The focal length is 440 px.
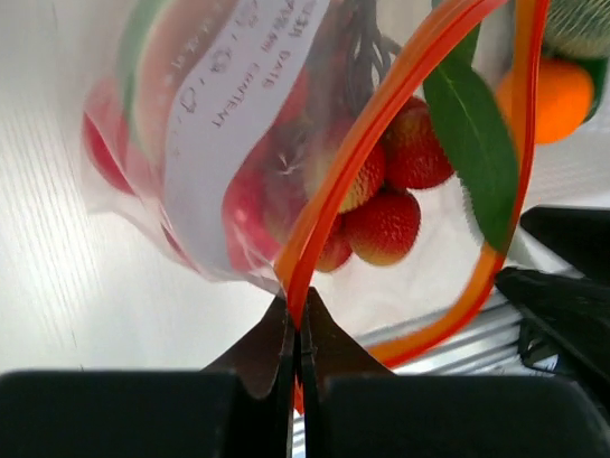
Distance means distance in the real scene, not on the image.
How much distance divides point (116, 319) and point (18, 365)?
8.3 centimetres

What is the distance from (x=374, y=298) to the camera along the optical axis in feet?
1.50

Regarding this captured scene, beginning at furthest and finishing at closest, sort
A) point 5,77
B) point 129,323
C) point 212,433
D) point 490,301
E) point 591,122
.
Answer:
1. point 490,301
2. point 591,122
3. point 129,323
4. point 5,77
5. point 212,433

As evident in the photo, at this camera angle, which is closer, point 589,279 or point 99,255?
point 589,279

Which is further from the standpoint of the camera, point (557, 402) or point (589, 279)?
point (589, 279)

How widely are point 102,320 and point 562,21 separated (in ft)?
1.42

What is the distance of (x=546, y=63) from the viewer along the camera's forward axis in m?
0.38

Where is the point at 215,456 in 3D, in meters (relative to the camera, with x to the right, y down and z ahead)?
(-0.007, 0.017, 0.032)

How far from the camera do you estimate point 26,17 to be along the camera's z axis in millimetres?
285

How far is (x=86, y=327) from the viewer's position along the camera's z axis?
36.0 cm

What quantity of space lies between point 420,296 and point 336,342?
40.7 cm

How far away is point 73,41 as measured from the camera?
0.30m

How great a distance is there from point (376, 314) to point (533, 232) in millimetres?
284

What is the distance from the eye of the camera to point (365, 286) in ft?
1.47

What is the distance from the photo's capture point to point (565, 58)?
379 mm

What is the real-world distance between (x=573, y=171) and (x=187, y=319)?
15.54 inches

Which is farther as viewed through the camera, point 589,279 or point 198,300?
point 198,300

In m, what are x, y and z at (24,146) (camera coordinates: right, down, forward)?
(-0.197, -0.058, 0.306)

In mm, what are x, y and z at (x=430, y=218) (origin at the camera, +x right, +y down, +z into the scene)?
(129, -10, 449)

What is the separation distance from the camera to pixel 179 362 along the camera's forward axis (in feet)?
1.31

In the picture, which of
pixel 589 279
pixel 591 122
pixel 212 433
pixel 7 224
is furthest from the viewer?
pixel 591 122

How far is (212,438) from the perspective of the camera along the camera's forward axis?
0.104ft

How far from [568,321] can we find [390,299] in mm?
305
